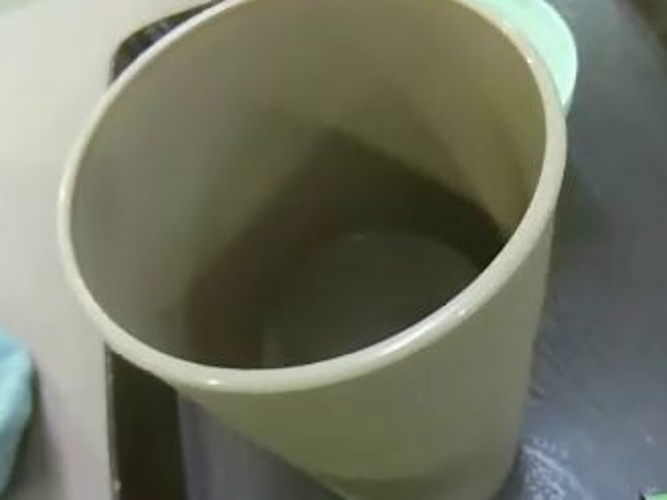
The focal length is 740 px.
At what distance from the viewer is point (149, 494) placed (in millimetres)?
246

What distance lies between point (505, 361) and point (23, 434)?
0.242 m

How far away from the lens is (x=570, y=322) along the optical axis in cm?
26.2

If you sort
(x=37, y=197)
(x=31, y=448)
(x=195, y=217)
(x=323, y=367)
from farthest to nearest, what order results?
(x=37, y=197)
(x=31, y=448)
(x=195, y=217)
(x=323, y=367)

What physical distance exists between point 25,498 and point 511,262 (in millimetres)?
253

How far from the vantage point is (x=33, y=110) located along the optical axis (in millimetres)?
416

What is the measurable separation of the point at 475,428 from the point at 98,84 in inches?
13.57

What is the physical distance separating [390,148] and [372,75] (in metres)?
0.024

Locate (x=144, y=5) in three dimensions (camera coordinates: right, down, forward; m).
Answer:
(-0.123, -0.158, 0.449)

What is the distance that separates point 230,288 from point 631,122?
0.213m

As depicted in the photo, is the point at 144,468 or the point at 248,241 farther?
the point at 144,468

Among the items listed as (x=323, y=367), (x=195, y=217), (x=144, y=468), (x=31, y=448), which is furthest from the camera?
(x=31, y=448)

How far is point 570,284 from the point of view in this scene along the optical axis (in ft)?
0.887

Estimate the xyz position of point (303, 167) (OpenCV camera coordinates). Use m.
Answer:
(-0.007, -0.020, 0.177)

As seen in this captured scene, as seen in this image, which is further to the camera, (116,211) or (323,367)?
(116,211)

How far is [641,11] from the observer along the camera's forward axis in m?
0.342

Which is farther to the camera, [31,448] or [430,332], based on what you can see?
[31,448]

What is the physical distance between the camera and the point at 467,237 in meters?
0.185

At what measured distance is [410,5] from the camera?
0.440ft

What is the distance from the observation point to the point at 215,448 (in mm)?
267

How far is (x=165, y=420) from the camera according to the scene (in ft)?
0.890

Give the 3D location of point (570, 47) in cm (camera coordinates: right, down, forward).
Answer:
(8.9, -7.7, 26.2)
